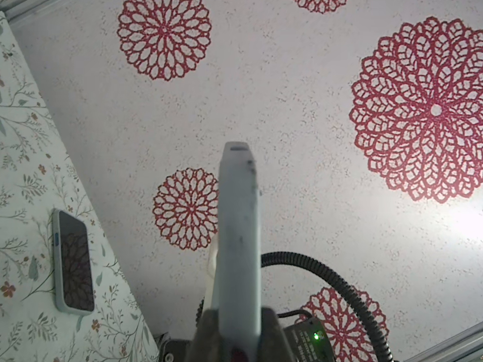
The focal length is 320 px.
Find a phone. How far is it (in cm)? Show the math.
Pixel: (74, 294)
Endpoints: (69, 215), (75, 313)
Apparent size = √((75 - 69)² + (313 - 215)²) = 98 px
Physical size ≈ 14.3 cm
Depth = focal length × physical size / apparent size = 320 × 14.3 / 98 = 46.7 cm
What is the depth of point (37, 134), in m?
0.547
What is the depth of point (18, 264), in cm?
39.1
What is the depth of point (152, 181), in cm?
69.7
